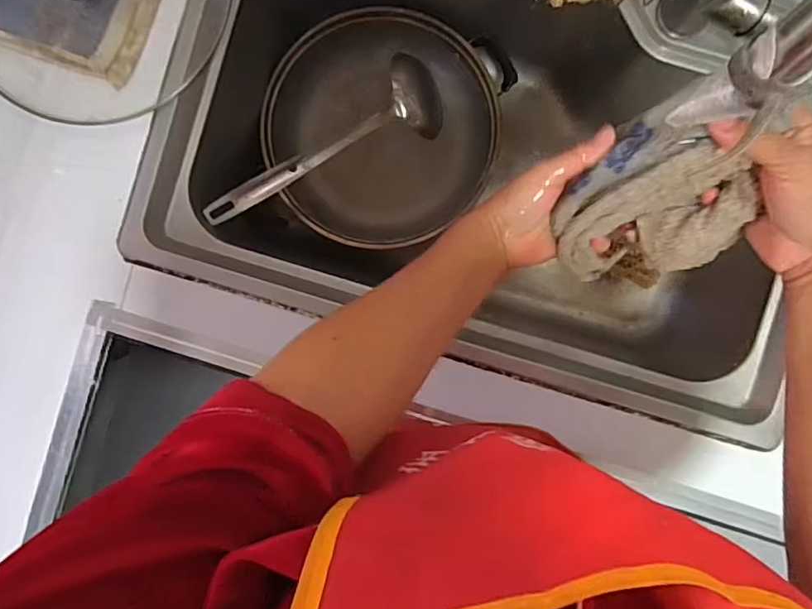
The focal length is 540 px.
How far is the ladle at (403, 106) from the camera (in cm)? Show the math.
Edges: (209, 225), (419, 59)
Real span: about 31.6 cm
Span in the image = sqrt((419 - 209)^2 + (225 - 59)^2) = 268 px
Depth = focal length * real span / span in the image = 540 * 31.6 / 268 = 63.7 cm
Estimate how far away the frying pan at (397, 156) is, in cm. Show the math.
Edges: (258, 129), (499, 129)
Real span: about 31.6 cm
Span in the image = 499 - 258 = 241 px
Depth = focal length * real span / span in the image = 540 * 31.6 / 241 = 70.8 cm
